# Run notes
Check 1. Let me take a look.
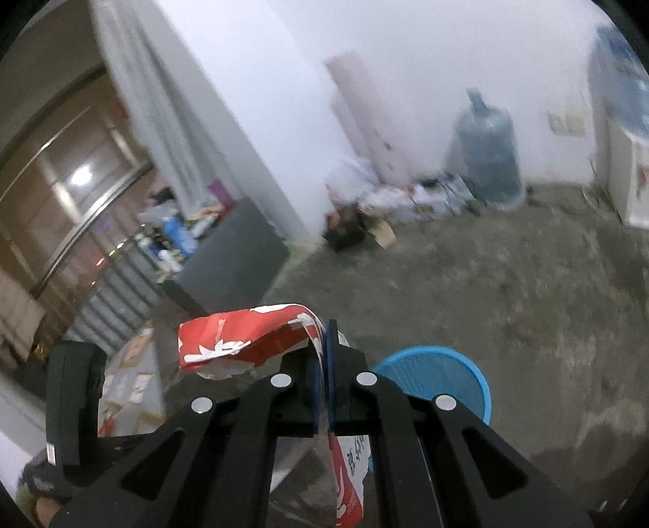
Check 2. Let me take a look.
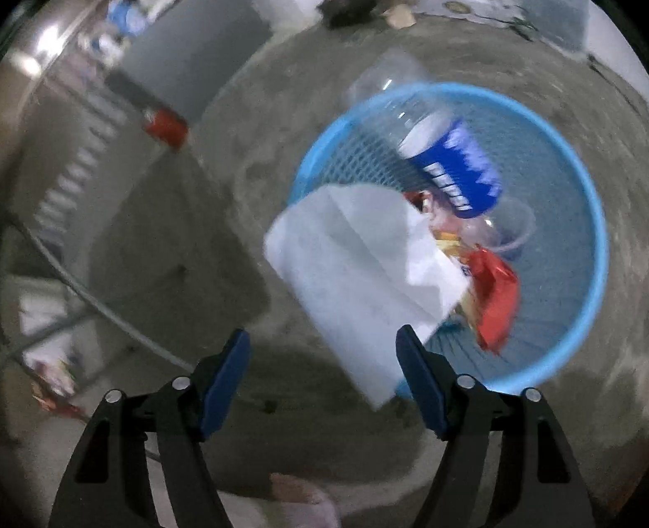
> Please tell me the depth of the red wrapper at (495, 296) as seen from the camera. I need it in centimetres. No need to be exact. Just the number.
16
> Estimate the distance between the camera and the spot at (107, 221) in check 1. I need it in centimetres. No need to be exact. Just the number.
168
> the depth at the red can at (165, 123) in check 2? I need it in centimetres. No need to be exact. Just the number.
64
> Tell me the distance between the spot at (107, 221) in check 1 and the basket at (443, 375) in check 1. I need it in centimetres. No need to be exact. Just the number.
262
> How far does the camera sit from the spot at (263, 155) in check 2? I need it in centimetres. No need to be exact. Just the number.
53
